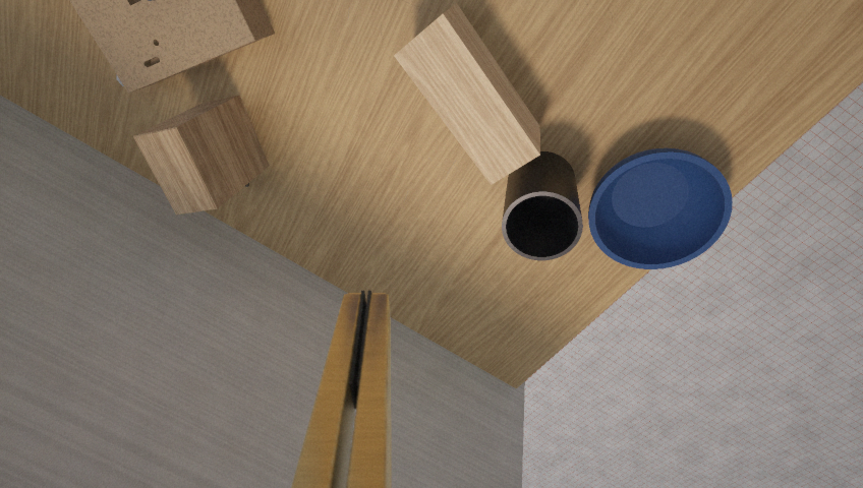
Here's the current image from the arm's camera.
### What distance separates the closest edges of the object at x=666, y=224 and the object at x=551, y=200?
0.8 cm

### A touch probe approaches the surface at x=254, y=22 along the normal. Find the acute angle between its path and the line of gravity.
90 deg

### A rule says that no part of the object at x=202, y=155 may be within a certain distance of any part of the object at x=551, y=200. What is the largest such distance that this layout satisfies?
21.8 cm

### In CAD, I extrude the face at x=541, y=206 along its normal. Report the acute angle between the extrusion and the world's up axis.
0 deg

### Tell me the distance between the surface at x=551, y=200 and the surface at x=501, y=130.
10.2 cm

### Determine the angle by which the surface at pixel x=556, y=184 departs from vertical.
0 deg

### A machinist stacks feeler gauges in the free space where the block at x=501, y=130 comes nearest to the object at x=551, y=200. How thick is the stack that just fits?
1.4 cm

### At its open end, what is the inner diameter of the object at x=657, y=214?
8.9 cm

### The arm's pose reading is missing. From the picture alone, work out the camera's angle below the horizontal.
56 deg

